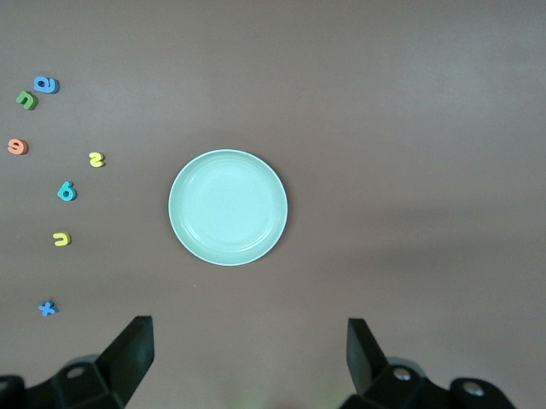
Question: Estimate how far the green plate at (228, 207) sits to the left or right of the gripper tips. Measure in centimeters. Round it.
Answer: Left by 7 cm

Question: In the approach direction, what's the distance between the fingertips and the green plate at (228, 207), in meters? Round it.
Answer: About 0.41 m

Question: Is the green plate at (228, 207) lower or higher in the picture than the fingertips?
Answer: Higher

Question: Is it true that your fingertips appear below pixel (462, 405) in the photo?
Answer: No

